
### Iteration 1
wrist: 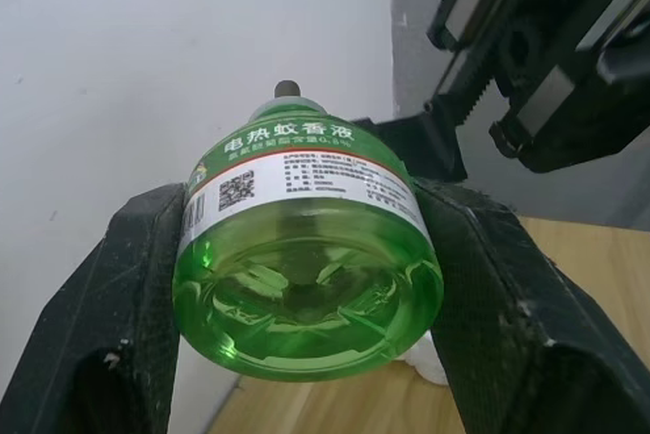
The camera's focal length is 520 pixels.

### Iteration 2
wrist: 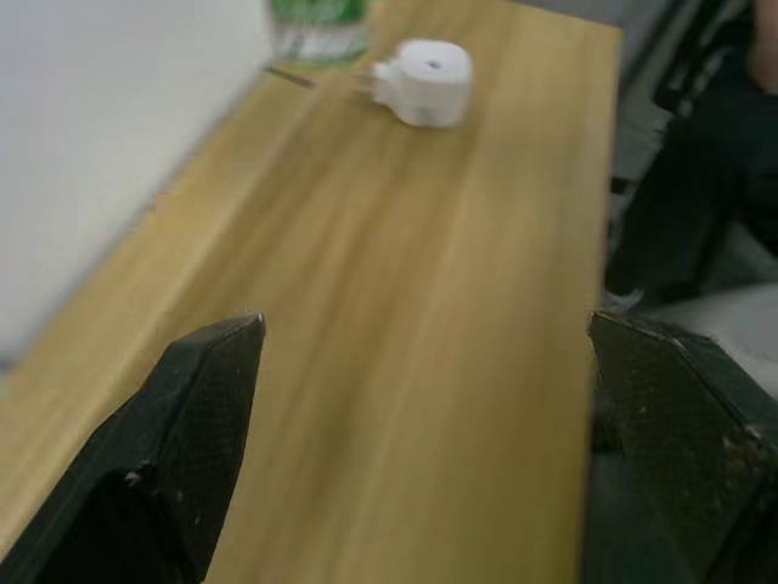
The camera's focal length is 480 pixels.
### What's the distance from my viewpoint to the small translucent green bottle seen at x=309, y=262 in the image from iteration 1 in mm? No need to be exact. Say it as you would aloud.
seventy-four millimetres

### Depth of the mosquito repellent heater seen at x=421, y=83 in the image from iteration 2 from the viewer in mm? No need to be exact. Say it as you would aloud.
three hundred forty-seven millimetres

